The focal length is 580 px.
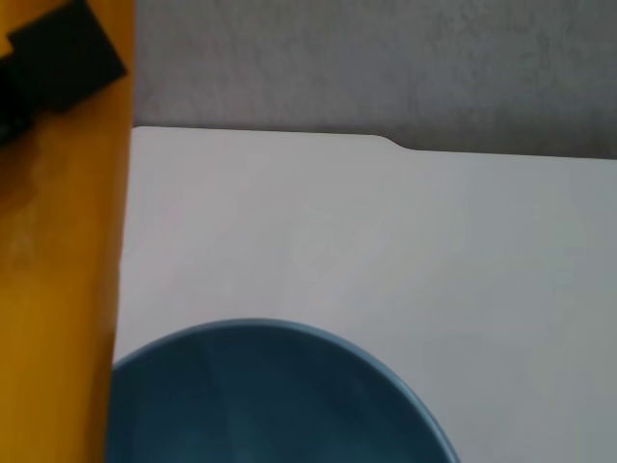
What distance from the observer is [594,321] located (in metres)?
0.338

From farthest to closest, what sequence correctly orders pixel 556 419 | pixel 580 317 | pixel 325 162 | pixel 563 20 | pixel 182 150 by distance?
pixel 182 150 → pixel 325 162 → pixel 563 20 → pixel 580 317 → pixel 556 419

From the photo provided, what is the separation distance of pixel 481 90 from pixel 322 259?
0.666ft

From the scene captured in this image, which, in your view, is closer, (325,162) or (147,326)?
(147,326)

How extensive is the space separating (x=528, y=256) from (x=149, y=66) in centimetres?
51.6

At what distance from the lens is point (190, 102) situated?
719 millimetres

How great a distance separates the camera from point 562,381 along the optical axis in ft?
1.029

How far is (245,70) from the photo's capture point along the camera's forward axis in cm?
63.4

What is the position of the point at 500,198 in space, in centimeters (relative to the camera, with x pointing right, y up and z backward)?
(14.4, 2.7, -45.3)

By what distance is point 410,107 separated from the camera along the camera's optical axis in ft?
1.804

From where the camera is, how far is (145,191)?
63.5 cm

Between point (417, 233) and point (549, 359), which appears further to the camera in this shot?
point (417, 233)

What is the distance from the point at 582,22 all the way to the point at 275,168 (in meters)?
0.301

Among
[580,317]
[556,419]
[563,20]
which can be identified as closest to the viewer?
[556,419]

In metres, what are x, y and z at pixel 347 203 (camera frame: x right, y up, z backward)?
(0.028, 0.026, -0.506)

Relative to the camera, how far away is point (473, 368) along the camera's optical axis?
1.100 feet

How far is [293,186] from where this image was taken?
55.5cm

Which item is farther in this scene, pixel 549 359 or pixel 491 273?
pixel 491 273

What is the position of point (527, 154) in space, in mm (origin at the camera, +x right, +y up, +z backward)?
(187, 69, -516)

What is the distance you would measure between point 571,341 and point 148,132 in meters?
0.599

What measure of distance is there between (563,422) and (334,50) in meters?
0.387

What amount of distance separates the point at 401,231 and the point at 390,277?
51 millimetres

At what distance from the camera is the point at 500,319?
35.8 cm
